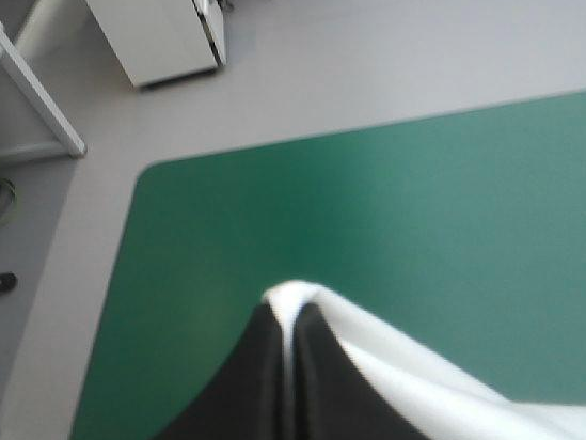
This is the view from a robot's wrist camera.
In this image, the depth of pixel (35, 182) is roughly 85.8 in.
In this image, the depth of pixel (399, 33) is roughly 89.9 in.
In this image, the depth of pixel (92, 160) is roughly 86.0 in.
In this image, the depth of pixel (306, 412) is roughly 3.1 in.
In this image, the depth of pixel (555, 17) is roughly 83.1 in.
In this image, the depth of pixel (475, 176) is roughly 24.2 in.
